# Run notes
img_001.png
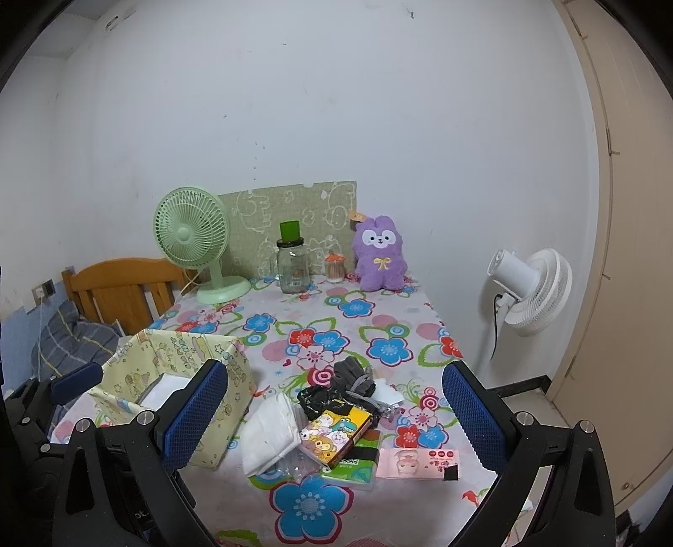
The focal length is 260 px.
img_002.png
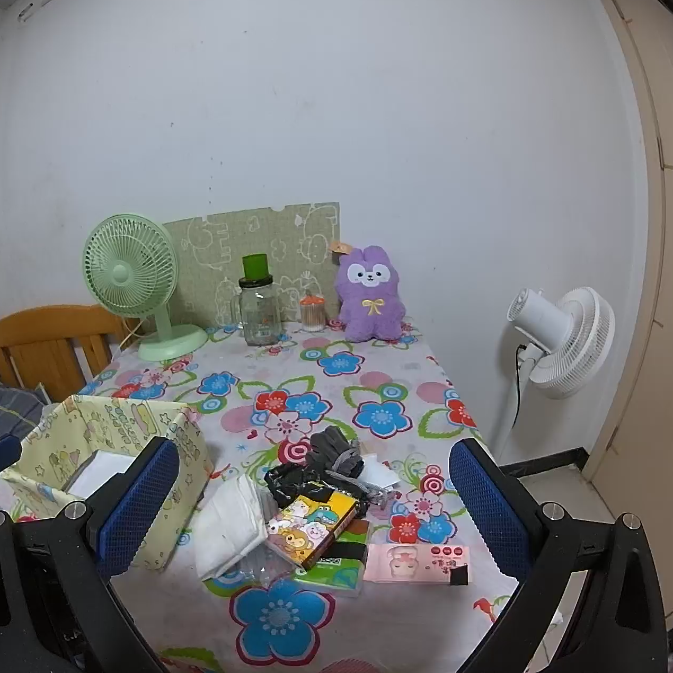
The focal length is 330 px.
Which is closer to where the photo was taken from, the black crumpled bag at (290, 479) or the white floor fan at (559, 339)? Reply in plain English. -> That would be the black crumpled bag.
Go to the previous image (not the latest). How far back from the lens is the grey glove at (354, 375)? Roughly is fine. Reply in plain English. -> 33cm from the camera.
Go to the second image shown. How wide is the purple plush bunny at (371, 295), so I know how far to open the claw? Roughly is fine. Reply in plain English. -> It's about 13cm across.
